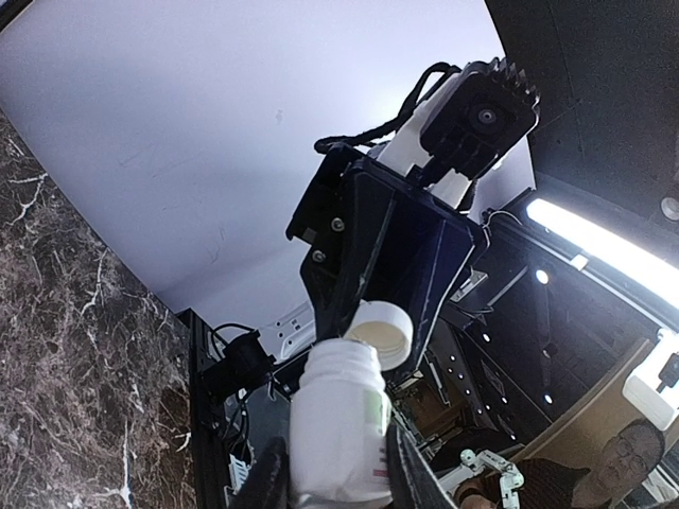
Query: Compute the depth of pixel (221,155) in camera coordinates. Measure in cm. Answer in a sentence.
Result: In this image, the depth of pixel (221,155) is roughly 64.6 centimetres.
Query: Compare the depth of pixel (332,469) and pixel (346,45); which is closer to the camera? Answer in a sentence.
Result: Comparing pixel (332,469) with pixel (346,45), the nearer to the camera is pixel (332,469).
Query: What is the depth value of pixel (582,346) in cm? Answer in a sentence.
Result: The camera is separated from pixel (582,346) by 332.8 centimetres.
